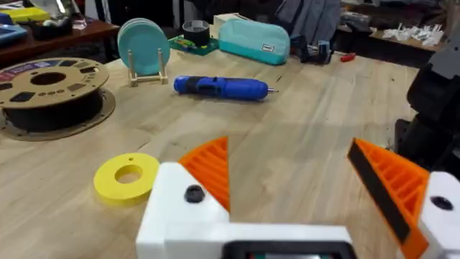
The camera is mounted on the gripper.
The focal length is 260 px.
- How long is the screwdriver?
- In real life, the screwdriver is about 20.8 centimeters long.
- Do you know how wide the screwdriver is?
- Measured across, the screwdriver comes to 4.4 centimeters.
- Which is closer: the screwdriver, the spool?
- Of the screwdriver and the spool, the lower depth value goes to the spool.
